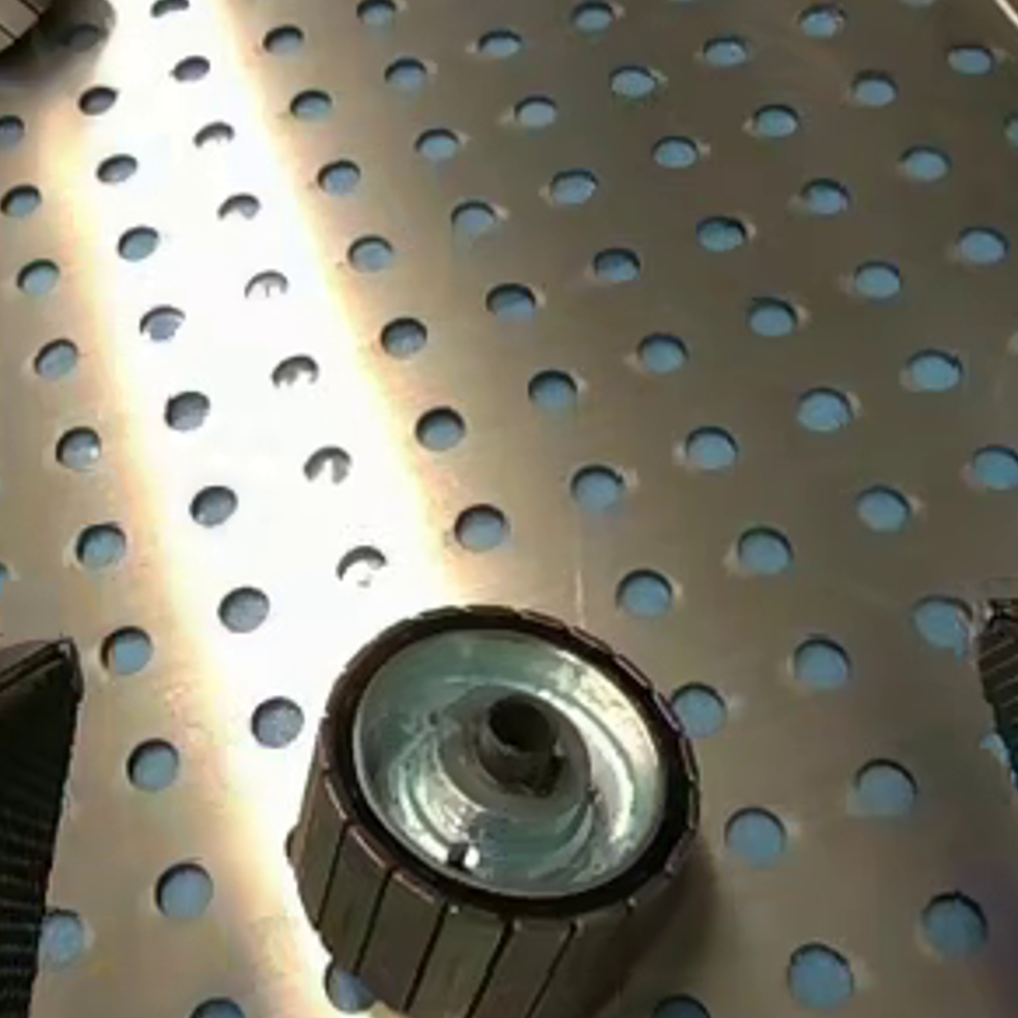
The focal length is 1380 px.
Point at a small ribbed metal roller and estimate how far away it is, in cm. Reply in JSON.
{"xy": [502, 802], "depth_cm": 13.2}
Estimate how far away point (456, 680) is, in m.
0.139
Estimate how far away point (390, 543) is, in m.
0.170
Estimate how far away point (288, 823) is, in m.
0.154
